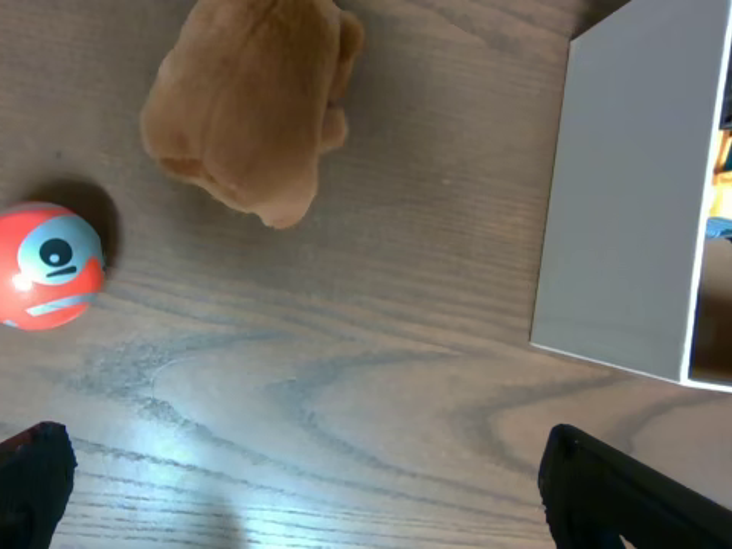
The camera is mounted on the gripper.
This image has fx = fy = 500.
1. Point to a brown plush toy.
(252, 107)
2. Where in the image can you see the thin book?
no thin book visible
